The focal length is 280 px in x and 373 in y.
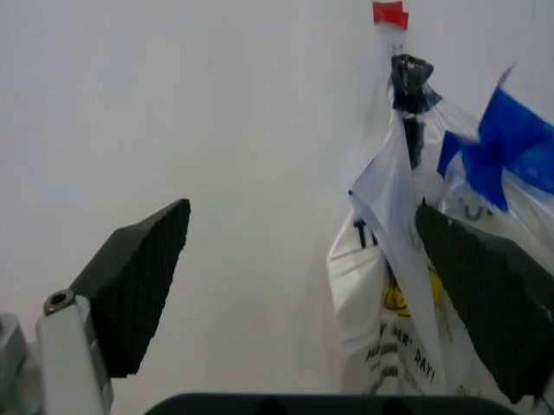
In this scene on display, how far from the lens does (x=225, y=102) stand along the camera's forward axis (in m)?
0.413

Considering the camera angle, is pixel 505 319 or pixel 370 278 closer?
pixel 505 319

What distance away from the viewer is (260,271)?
0.435 metres

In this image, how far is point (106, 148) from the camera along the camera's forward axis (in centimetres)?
39.0

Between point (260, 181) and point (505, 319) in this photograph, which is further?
point (260, 181)

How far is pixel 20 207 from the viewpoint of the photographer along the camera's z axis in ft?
1.236

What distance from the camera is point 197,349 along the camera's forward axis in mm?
427

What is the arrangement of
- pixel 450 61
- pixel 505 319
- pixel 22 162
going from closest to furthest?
pixel 505 319, pixel 22 162, pixel 450 61

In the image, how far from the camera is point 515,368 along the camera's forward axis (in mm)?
75

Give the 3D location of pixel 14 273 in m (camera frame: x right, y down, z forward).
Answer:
(-0.356, 0.065, 0.380)

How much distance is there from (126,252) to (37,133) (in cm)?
40.7

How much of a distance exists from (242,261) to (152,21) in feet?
0.945

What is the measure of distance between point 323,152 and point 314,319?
0.657 ft

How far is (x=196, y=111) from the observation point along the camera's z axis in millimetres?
407

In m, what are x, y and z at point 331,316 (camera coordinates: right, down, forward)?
(0.092, 0.129, 0.455)

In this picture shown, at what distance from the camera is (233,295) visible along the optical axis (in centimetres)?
43.1

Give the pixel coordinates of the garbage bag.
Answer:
[506,147]

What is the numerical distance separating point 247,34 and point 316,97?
0.410ft
